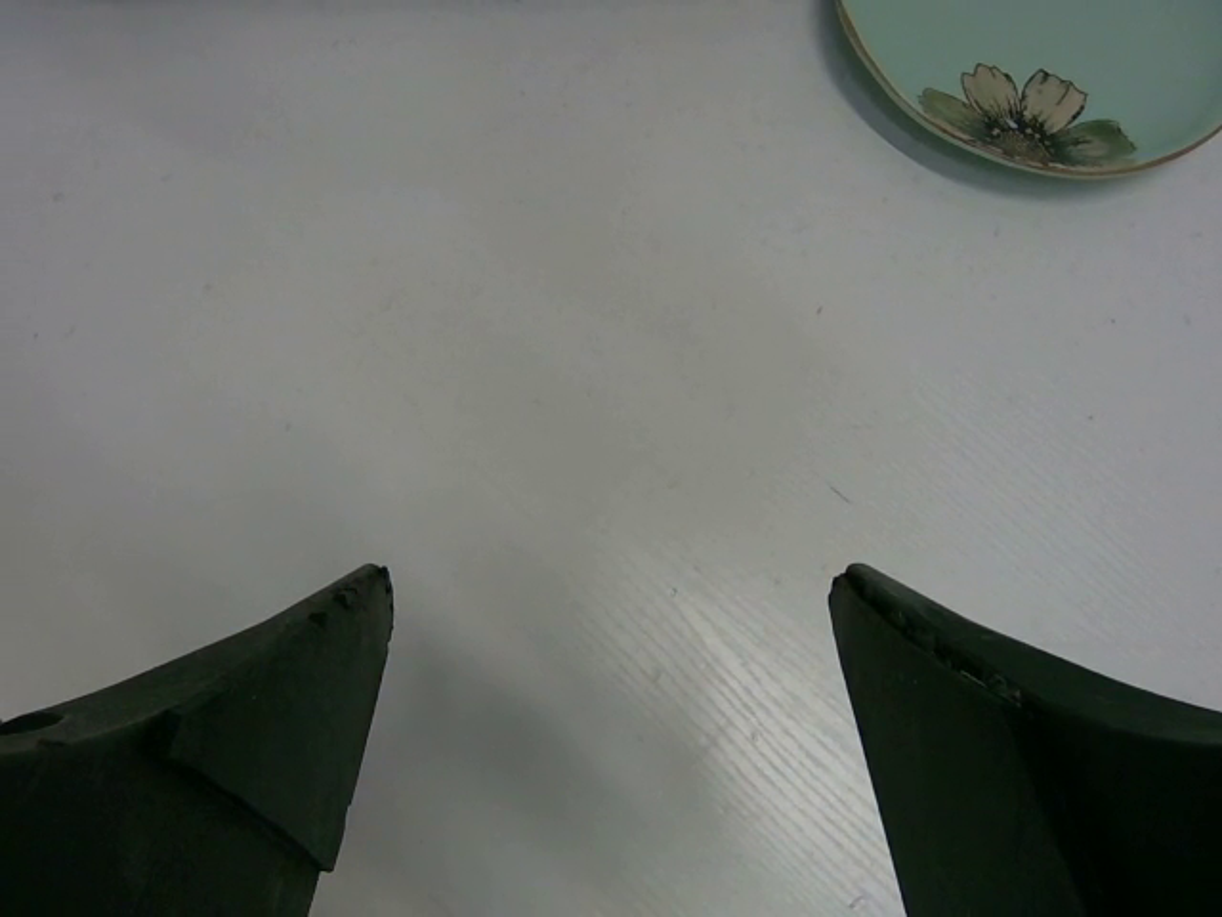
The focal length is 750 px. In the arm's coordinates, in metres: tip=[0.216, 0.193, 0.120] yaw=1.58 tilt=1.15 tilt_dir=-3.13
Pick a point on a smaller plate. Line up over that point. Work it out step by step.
Smaller plate: at (1054, 86)
Going straight down, the gripper lands at: (612, 638)
Offset right in the image ≈ 0.207 m
Offset up in the image ≈ 0.247 m
Image right, in the arm's axes = (cos(yaw), sin(yaw)) = (cos(1.58), sin(1.58)) = (-0.009, 1.000)
Image up, in the arm's axes = (-sin(yaw), cos(yaw)) = (-1.000, -0.009)
Move = offset right * image right + offset up * image up = 0.207 * (-0.009, 1.000) + 0.247 * (-1.000, -0.009) = (-0.249, 0.205) m
Goal = tip + move = (0.216, 0.193) + (-0.249, 0.205) = (-0.033, 0.398) m
Length of the move = sqrt((-0.249)^2 + 0.205^2) = 0.323 m
Already lined up (within 0.02 m)? 0.323 >= 0.02, so no
